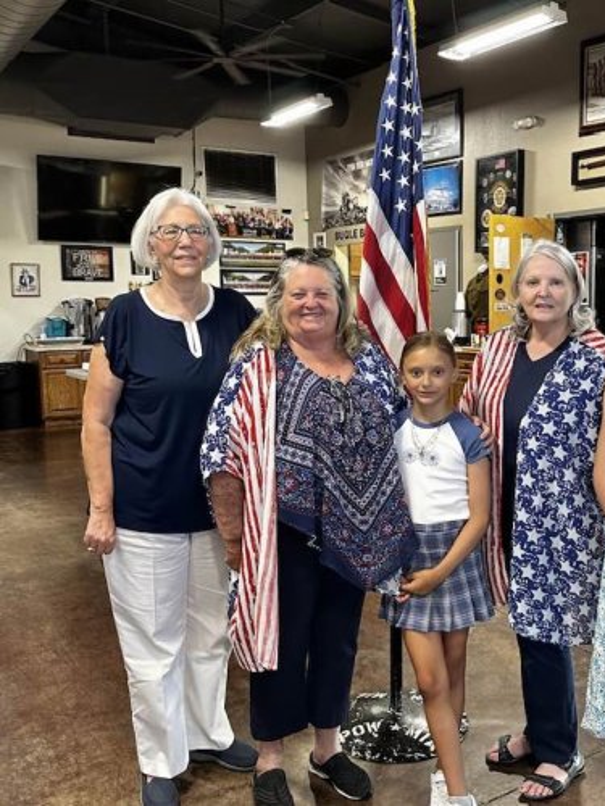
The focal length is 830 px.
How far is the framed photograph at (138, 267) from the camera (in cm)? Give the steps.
Edges: (131, 251), (131, 275)
Physical size ≈ 31.7 cm
Size in the image = 275 - 251 = 24 px
Depth = focal length × physical size / size in the image = 830 × 31.7 / 24 = 1096.3 cm
